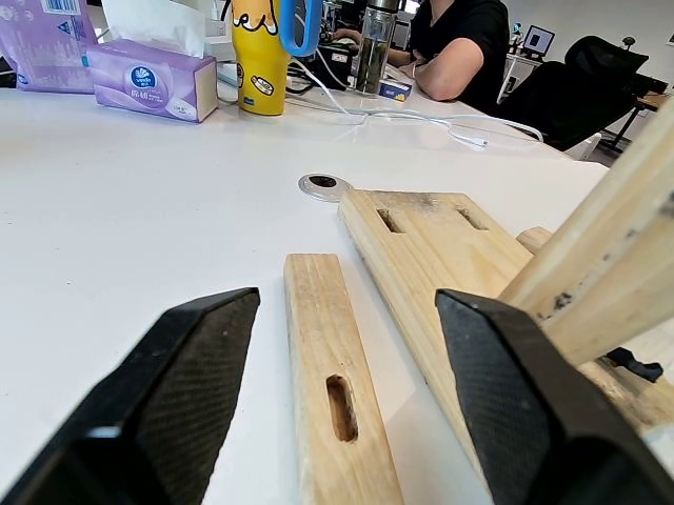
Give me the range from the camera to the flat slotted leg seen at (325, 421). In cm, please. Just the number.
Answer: 12.9
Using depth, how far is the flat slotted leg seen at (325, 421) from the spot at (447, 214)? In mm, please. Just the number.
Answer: 213
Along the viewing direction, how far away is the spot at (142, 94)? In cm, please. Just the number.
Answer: 38.1
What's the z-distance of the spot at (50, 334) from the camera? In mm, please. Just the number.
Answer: 156
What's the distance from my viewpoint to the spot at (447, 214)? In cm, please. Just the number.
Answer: 28.0
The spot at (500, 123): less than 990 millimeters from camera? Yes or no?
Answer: yes
